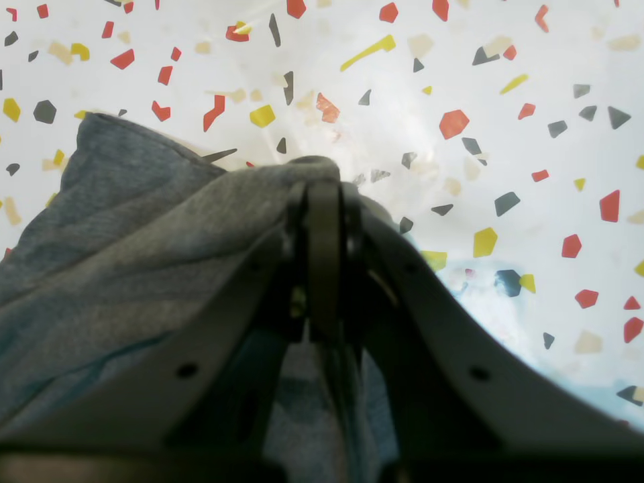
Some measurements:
1. what is distance of the spot at column 361, row 86 to the camera
A rough figure will do.
18 cm
2. Work out how far the spot at column 640, row 233 is from the camera's viewpoint. A rough figure will do.
16 cm
3. nearer the camera? the spot at column 437, row 178 or the spot at column 44, row 125
the spot at column 437, row 178
4. What's the distance to the spot at column 225, row 200 from the camera position? A rough figure will do.
16 cm
5. How distant is the spot at column 437, row 178 from the spot at column 23, row 173? A rough figure will do.
24 cm
6. what is distance of the spot at column 478, row 55 to the camera
A rough figure will do.
17 cm
7. What's the straight distance from the spot at column 225, row 200 over to the spot at column 361, row 86? A rough figure will do.
9 cm
